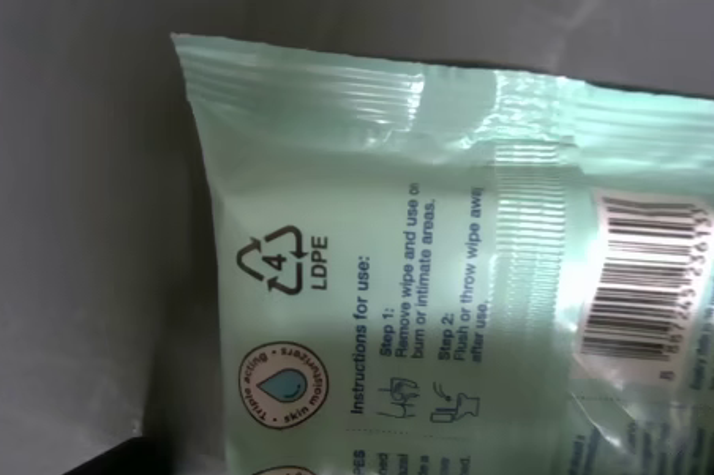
<question>From end to end, how long is the barcode at pixel (657, 231) in inches? Number only.</question>
<answer>1.0</answer>
<question>To grasp the barcode at pixel (657, 231), what opening width is needed in inches? Number only.</question>
<answer>0.6</answer>
<question>distance from camera to the teal packet at pixel (493, 228) in inches? Number only.</question>
<answer>2.8</answer>
<question>What distance separates the barcode at pixel (657, 231) from the camera in inches? Number only.</question>
<answer>2.8</answer>
